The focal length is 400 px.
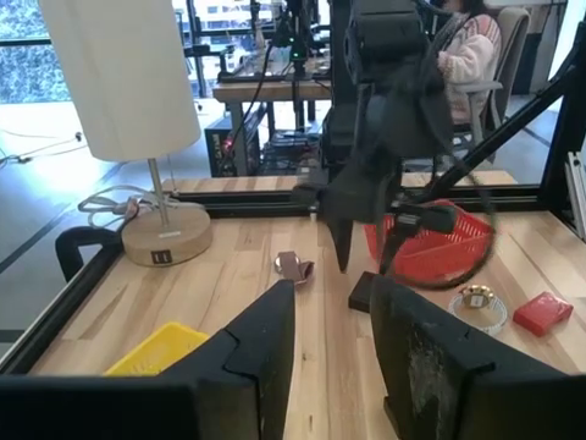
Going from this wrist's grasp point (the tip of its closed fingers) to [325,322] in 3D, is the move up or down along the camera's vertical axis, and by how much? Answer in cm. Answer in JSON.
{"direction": "down", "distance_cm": 10.3}

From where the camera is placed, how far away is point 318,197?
1.430 ft

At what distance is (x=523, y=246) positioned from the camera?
1.942ft

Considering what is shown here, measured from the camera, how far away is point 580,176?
618mm

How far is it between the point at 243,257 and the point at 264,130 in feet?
8.77

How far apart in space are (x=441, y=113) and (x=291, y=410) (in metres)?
0.30

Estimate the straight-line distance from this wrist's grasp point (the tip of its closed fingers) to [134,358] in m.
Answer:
0.33

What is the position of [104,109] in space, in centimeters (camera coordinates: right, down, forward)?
(-22.7, -13.3, 47.9)

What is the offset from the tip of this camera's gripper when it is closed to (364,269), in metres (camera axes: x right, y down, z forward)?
(0.089, 0.050, 0.451)

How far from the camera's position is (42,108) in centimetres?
464.0

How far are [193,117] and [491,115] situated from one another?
6.781ft

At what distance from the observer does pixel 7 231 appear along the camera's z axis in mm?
2535

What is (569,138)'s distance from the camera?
61.7 cm

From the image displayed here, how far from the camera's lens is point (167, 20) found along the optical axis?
0.48 meters

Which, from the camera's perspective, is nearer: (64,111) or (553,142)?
(553,142)

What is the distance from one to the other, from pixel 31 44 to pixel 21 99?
638mm

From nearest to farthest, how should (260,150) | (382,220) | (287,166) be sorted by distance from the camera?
(382,220), (287,166), (260,150)

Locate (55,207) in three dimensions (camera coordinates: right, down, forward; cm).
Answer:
(-167.7, -9.0, 280.8)

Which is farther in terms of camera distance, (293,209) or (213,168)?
(213,168)

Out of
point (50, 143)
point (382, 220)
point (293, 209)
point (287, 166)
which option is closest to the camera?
point (382, 220)

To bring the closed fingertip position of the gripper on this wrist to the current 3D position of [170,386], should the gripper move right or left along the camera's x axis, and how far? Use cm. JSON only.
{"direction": "left", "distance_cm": 2.3}

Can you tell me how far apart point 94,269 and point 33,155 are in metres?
3.93

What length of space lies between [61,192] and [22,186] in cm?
42.5

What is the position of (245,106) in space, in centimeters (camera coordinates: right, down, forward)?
(-24.4, -58.7, 206.8)

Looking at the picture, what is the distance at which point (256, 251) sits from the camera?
0.62 metres

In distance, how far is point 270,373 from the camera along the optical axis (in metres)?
0.07

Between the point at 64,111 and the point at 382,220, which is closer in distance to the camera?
the point at 382,220
